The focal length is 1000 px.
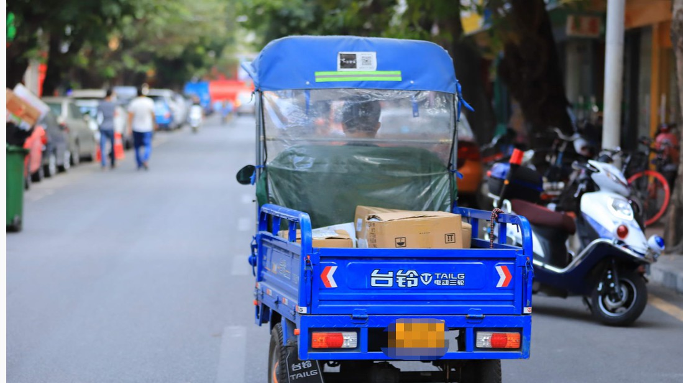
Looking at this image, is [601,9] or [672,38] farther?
[601,9]

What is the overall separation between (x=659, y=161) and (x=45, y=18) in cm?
1404

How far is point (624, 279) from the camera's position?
7598mm

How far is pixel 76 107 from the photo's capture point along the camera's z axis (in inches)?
918

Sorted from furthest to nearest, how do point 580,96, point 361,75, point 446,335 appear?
point 580,96 → point 361,75 → point 446,335

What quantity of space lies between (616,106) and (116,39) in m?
35.1

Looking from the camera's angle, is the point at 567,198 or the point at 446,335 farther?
the point at 567,198

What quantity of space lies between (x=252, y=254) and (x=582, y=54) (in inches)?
697

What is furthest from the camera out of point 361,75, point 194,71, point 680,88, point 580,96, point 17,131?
point 194,71

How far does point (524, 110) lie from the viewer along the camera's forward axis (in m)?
16.1

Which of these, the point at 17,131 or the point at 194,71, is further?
the point at 194,71

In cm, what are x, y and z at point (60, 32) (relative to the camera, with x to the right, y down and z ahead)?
(-649, -367, 2320)

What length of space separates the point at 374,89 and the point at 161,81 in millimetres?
56587

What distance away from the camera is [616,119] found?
449 inches

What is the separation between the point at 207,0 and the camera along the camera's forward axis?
48469 millimetres

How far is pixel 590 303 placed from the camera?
790cm

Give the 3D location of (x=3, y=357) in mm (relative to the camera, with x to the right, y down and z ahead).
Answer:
(-1759, 862, 5223)

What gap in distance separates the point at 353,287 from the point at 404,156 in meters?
2.30

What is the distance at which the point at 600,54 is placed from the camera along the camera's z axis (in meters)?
21.3

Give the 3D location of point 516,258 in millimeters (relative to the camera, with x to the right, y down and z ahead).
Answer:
(844, 322, 4832)

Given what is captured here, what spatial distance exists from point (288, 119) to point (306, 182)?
47 centimetres

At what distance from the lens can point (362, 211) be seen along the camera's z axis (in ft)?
20.2

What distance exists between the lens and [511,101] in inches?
1121
